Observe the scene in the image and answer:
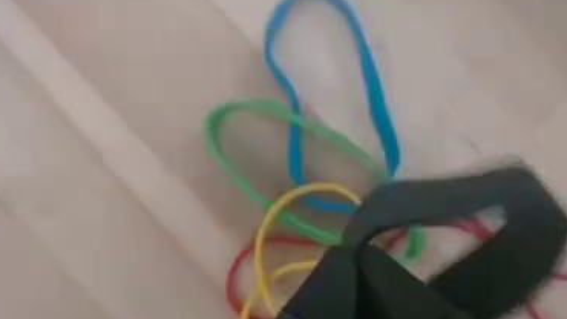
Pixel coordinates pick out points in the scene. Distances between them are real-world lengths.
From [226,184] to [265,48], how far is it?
0.045 m

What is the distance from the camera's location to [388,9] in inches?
6.32

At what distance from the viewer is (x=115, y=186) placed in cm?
16.1

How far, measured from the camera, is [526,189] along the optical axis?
15.6 cm

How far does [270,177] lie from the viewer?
0.160 meters

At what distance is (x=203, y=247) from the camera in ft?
0.527

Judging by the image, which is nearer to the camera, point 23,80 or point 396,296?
point 396,296

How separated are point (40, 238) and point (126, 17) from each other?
75mm

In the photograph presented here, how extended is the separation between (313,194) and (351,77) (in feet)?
0.128

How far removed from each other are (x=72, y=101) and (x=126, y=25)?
0.030 meters

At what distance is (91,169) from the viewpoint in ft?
0.527

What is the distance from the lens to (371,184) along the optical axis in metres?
0.160

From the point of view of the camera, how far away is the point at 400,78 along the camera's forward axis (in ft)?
0.527

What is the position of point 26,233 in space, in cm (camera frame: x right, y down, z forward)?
(-8.2, 2.4, 16.0)

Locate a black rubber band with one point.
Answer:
(506, 238)

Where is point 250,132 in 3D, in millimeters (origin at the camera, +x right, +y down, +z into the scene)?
(-10, -8, 161)

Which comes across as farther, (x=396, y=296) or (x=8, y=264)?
(x=8, y=264)
